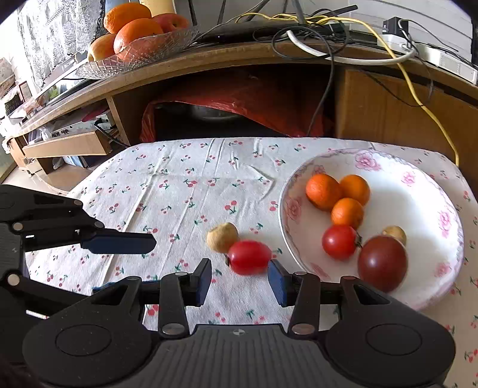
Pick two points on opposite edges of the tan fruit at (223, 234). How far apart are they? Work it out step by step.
Real size ≈ 2.9 cm
Endpoints: (211, 249), (233, 224)
Size in the image = √((233 - 211)² + (249 - 224)²) = 33 px
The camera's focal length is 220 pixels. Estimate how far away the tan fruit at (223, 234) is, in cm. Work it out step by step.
Depth = focal length × real size / size in the image = 220 × 2.9 / 33 = 19.3 cm
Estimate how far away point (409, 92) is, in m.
0.197
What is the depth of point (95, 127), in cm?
34.9
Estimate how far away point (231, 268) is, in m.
0.175
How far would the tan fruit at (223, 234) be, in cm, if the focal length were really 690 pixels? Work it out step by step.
Depth = focal length × real size / size in the image = 690 × 2.9 / 33 = 60.6 cm
